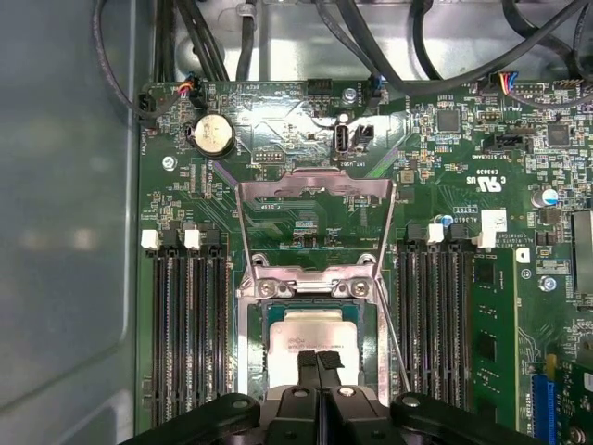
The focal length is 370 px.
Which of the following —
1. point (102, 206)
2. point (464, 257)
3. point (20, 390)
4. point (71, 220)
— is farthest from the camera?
point (464, 257)

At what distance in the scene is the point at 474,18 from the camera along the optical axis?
21.0 centimetres

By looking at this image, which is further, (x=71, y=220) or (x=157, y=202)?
(x=157, y=202)

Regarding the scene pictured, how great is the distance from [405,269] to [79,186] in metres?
0.15

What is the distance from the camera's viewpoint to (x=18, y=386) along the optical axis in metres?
0.11

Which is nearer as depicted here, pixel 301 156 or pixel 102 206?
pixel 102 206

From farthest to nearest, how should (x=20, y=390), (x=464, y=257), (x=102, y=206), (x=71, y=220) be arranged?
(x=464, y=257)
(x=102, y=206)
(x=71, y=220)
(x=20, y=390)

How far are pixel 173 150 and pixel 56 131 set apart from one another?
6.6 cm

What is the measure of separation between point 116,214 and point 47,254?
0.05 meters

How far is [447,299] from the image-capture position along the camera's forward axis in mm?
184

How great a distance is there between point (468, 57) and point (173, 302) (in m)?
0.21

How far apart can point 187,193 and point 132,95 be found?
5.7 centimetres

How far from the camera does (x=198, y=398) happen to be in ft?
0.60

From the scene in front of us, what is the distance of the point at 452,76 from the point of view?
0.21 m

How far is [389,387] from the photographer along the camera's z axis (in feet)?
0.60

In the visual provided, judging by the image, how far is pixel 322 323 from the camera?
0.590 ft

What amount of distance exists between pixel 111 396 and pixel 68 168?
0.10 m

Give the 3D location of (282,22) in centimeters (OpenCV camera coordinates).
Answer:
(-0.7, -11.7, 21.0)

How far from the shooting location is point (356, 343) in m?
0.18

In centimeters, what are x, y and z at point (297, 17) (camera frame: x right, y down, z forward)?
(0.2, -12.1, 21.0)

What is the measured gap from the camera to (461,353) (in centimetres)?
18.2

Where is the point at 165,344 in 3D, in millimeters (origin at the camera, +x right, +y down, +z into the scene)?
(-65, 59, 184)

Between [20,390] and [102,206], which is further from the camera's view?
[102,206]
